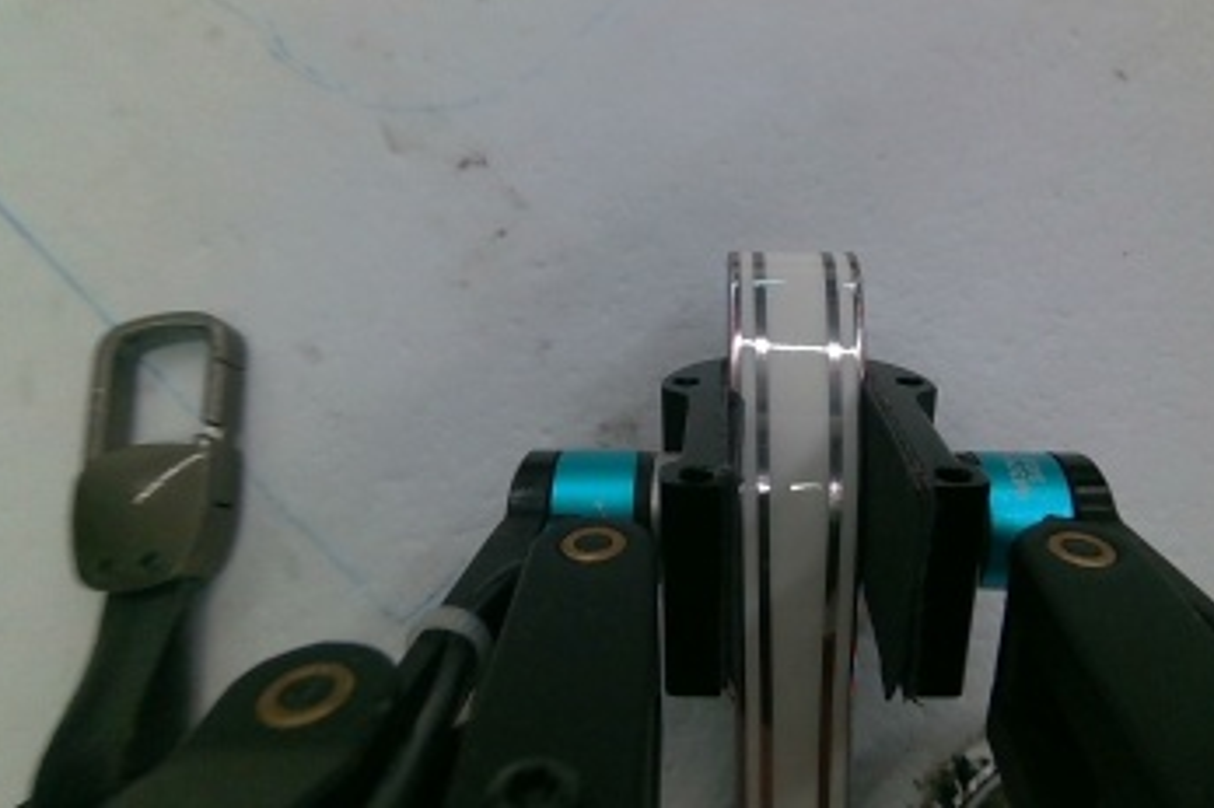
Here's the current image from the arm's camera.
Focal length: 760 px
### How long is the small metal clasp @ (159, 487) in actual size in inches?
1.7 in end to end.

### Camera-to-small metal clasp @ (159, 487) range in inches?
Close to 4.3 in.

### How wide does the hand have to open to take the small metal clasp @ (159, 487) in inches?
Just about 0.9 in.

